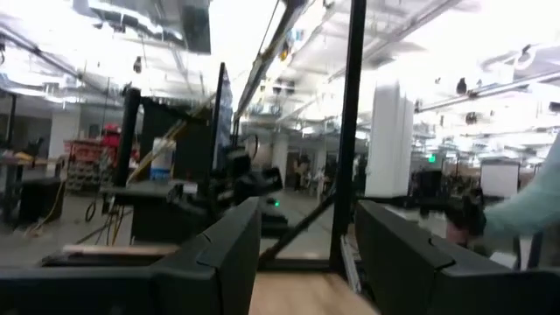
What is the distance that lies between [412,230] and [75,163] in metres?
5.194

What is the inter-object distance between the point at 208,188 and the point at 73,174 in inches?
179.97

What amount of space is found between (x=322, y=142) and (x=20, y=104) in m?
4.340

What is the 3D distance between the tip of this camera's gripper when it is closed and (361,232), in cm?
2.2

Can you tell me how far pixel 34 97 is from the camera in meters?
3.934

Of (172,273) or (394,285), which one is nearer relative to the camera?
(172,273)

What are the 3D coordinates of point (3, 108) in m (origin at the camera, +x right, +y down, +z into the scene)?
(-3.353, -0.623, 3.371)

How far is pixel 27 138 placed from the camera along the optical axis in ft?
12.563

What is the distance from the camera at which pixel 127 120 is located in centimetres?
102.0

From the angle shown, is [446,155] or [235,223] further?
[446,155]

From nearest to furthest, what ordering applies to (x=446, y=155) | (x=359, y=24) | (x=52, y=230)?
(x=359, y=24)
(x=52, y=230)
(x=446, y=155)

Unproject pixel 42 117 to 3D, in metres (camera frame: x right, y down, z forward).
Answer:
(-3.486, -0.614, 4.068)

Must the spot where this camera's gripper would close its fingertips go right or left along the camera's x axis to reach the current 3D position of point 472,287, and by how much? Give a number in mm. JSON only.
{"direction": "right", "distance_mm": 23}

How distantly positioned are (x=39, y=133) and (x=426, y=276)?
527.1cm

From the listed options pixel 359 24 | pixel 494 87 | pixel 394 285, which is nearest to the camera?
pixel 394 285

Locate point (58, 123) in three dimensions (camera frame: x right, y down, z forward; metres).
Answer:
(-3.363, -0.542, 4.202)

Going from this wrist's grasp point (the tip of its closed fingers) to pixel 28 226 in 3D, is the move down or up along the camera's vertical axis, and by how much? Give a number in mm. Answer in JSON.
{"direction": "down", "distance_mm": 664}

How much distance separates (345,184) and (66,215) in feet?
12.363

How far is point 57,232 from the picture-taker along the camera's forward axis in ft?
9.177

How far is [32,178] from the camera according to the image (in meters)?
3.422

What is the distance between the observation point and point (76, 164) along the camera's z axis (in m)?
4.213

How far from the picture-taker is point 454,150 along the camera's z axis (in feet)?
13.701

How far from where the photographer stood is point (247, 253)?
3.19 inches

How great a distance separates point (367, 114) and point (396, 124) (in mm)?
350

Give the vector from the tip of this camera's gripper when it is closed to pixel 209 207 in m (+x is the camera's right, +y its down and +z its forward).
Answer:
(-0.197, 0.103, 0.616)

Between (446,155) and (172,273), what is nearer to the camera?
(172,273)

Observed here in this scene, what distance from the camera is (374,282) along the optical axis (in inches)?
3.43
